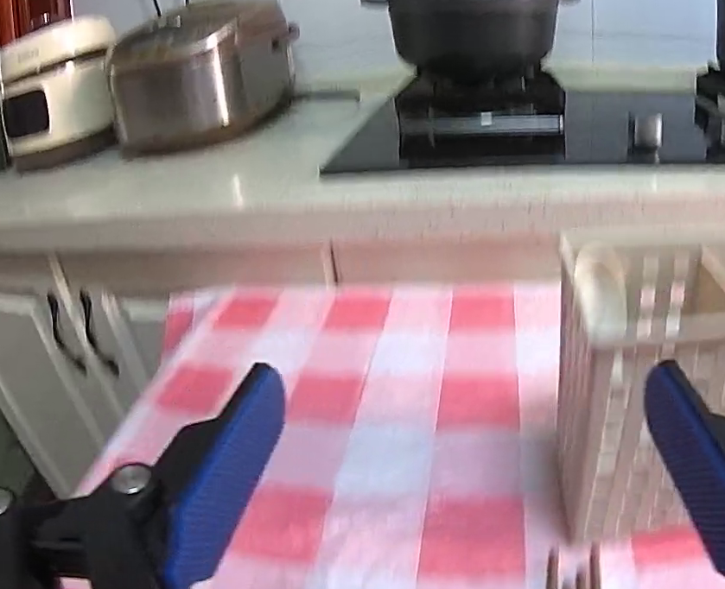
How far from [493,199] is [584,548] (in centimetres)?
29.2

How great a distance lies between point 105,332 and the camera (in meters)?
0.66

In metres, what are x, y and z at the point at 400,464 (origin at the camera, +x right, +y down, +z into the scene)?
(0.021, 0.108, 0.328)

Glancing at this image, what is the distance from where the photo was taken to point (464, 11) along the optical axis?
557mm

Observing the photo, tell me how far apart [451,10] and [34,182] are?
708mm

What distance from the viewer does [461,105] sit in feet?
2.05

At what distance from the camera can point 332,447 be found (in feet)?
1.15

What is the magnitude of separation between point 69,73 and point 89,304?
16.10 inches

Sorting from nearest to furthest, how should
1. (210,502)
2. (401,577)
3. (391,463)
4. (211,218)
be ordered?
(210,502) → (401,577) → (391,463) → (211,218)

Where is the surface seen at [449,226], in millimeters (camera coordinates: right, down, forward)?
(75, -59, 455)

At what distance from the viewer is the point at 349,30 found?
0.94 metres

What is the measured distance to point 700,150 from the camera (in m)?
0.48

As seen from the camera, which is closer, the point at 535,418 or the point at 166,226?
the point at 535,418

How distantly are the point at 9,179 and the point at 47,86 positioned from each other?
0.687 feet

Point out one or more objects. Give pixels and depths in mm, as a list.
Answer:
- white perforated utensil caddy (607, 432): 198 mm
- red-and-white checked tablecloth (382, 440): 350 mm
- counter (468, 199): 447 mm

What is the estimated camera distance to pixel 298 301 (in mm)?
525

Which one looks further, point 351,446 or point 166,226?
point 166,226

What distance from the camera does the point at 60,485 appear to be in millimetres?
956
